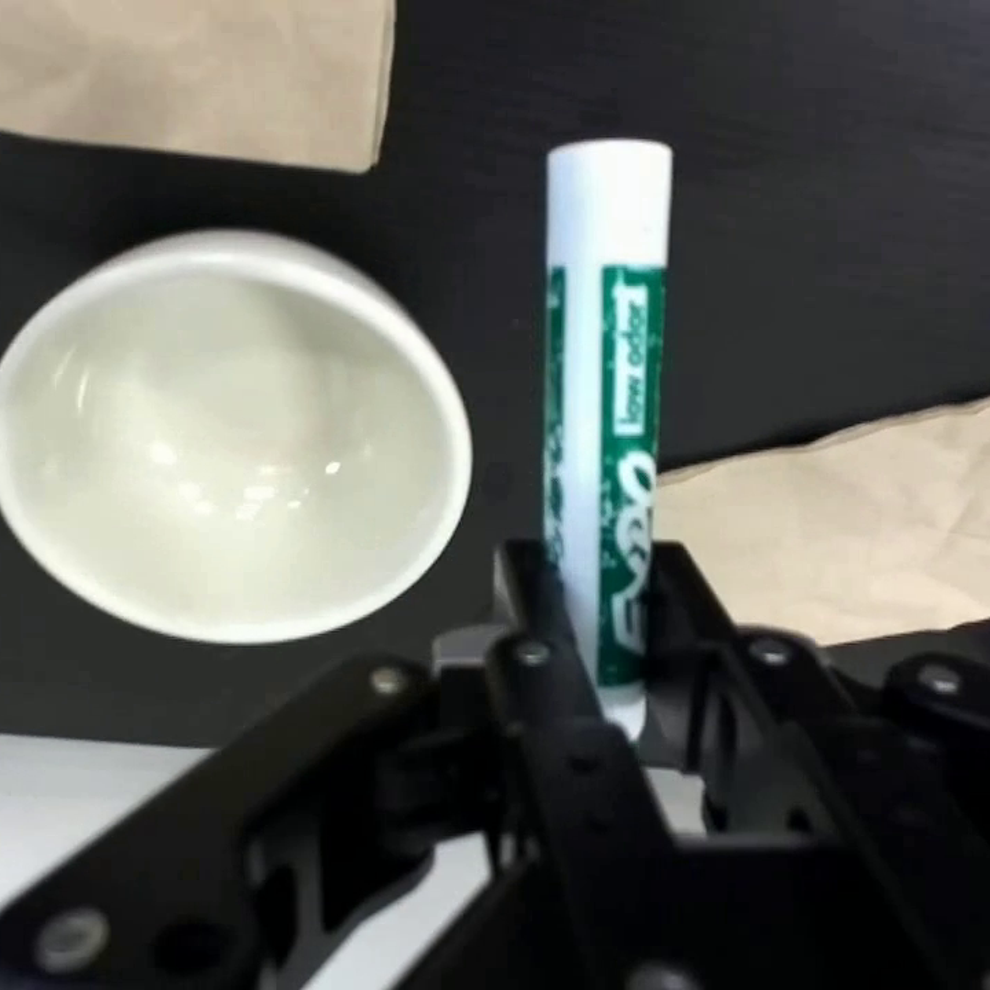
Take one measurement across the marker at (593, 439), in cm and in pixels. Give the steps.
True size ≈ 1.7 cm
Opposite edges: (543, 439), (656, 441)
Apparent size = √((656 − 543)² + (441 − 439)²) = 113 px
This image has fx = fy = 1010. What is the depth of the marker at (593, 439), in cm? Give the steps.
Distance = focal length × true size / apparent size = 1010 × 1.7 / 113 = 15.2 cm
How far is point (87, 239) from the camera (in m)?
0.292
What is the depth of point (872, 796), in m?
0.093
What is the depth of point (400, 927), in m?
0.518
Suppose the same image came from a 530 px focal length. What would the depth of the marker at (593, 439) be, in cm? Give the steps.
Distance = focal length × true size / apparent size = 530 × 1.7 / 113 = 8.0 cm
